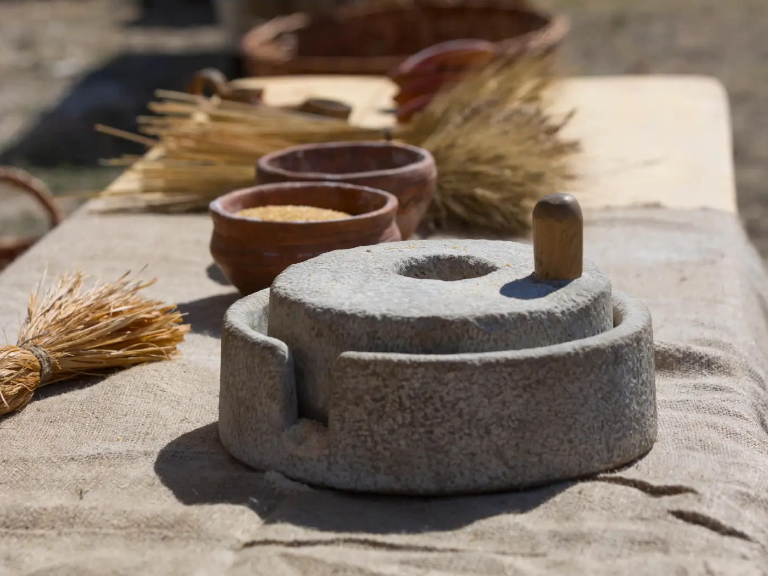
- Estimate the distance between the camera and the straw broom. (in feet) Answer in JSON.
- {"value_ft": 4.6}
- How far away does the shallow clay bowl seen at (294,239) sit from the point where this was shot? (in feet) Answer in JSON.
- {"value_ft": 4.9}
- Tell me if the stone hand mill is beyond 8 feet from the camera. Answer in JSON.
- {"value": false}
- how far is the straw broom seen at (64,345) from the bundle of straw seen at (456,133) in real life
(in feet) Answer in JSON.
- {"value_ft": 2.0}
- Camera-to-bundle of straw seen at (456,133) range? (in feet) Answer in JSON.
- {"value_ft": 6.1}
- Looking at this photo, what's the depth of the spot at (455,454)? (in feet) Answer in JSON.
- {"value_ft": 4.0}
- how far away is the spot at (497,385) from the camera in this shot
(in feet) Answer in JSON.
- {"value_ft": 3.9}
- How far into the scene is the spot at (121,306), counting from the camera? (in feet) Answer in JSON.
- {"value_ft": 4.8}
